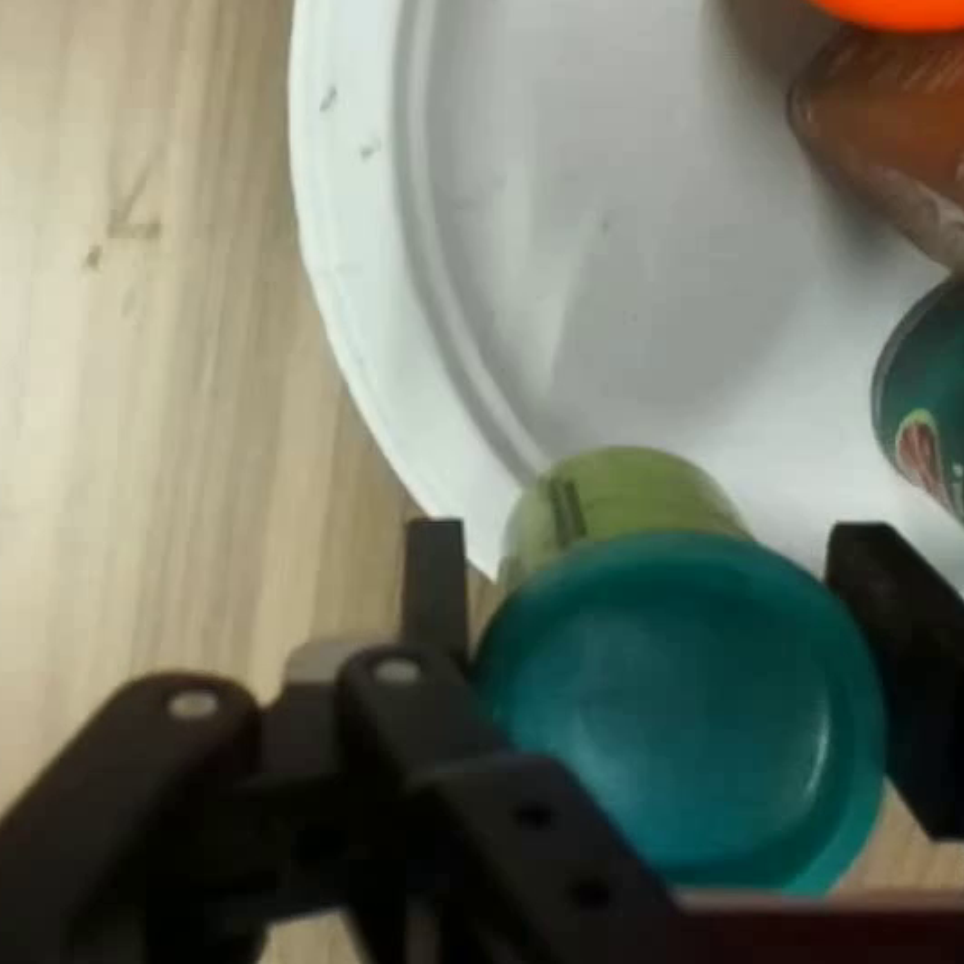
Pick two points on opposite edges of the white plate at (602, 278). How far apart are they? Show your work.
Actual span ≈ 8.9 cm
Edges: (324, 317), (808, 163)
Span in pixels = √((808 - 324)² + (317 - 163)²) = 508 px
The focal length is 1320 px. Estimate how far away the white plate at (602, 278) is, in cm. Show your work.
Depth = focal length · actual span / span in pixels = 1320 · 8.9 / 508 = 23.1 cm
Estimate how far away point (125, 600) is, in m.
0.251
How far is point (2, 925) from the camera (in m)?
0.091
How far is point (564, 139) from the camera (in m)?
0.224
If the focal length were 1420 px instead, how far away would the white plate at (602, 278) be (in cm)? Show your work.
Depth = focal length · actual span / span in pixels = 1420 · 8.9 / 508 = 24.9 cm
